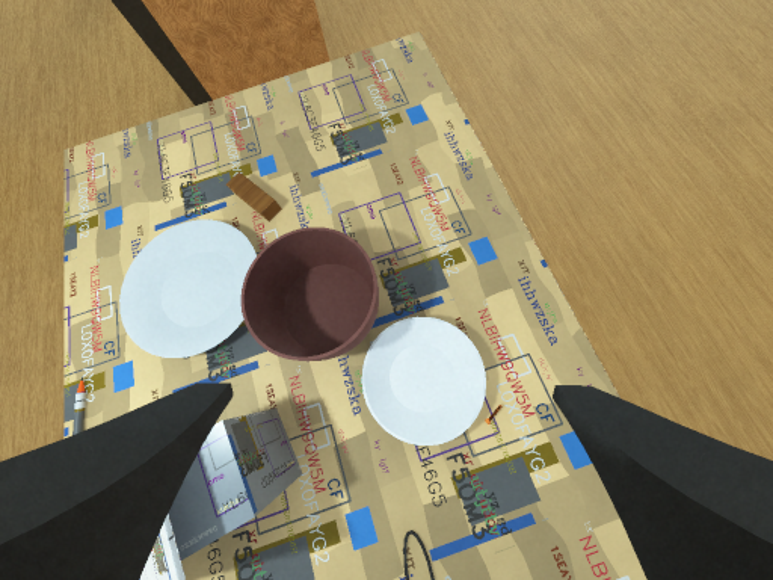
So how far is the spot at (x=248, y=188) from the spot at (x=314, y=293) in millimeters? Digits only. 190
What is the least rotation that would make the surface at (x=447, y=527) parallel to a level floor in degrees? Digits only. 0
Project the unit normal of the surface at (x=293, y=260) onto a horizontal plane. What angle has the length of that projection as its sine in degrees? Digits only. 81
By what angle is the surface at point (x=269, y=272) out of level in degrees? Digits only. 86
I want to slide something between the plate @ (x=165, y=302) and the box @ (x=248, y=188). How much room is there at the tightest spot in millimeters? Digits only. 38
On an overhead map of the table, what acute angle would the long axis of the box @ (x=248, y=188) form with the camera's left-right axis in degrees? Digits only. 40
